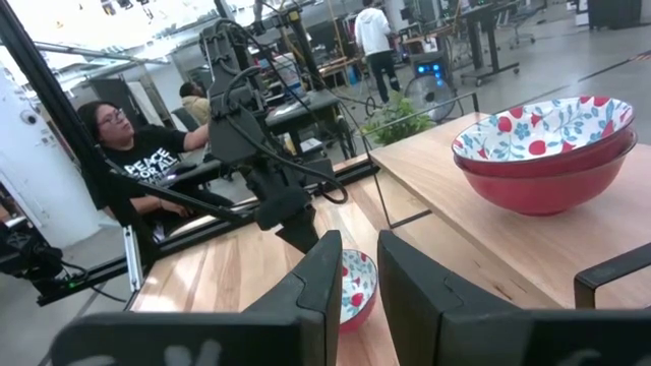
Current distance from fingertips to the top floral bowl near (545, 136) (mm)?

271

